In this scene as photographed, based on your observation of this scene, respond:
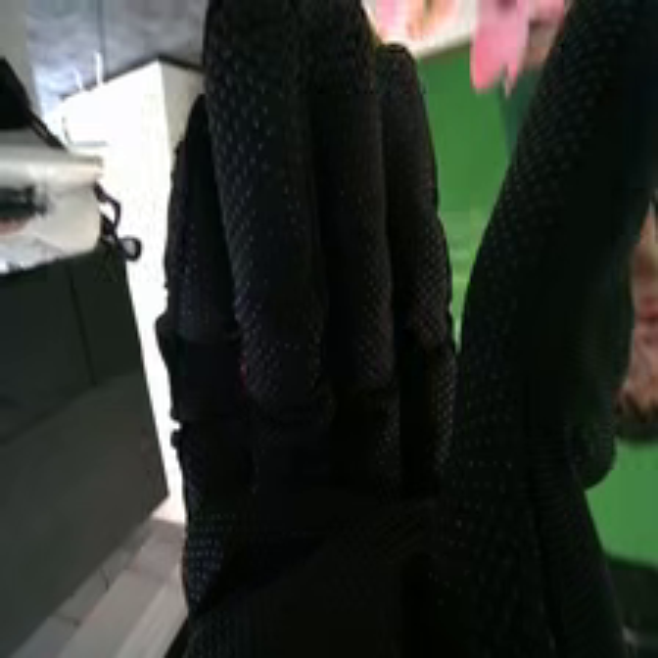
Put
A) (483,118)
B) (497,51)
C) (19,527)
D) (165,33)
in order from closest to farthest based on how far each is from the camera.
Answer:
(497,51), (19,527), (483,118), (165,33)

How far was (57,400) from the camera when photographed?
0.646 metres

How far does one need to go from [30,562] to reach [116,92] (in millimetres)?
2877

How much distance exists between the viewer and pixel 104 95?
111.10 inches

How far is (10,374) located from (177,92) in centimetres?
262.9

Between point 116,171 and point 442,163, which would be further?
point 116,171

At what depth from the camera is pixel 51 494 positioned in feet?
2.091

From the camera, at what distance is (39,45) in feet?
7.697

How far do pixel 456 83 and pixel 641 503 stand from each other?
47.17 inches

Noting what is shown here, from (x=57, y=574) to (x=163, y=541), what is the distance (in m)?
3.001

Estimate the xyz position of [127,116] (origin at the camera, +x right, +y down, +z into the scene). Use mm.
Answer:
(-1743, -1009, 2803)

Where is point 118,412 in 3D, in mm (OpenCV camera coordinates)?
(-473, 108, 729)

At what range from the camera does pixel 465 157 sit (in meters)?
1.284

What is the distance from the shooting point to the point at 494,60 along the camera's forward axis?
0.962 ft

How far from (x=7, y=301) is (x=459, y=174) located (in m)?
1.333

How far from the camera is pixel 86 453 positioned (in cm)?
68.1

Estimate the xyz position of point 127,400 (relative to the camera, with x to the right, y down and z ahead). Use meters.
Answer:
(-0.462, 0.095, 0.744)

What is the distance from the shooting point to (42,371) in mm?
629

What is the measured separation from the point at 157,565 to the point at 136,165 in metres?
2.044

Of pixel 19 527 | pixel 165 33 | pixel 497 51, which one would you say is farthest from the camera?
pixel 165 33

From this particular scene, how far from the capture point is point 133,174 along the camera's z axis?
2.867 meters

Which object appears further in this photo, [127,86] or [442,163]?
[127,86]

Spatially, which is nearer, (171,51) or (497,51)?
(497,51)
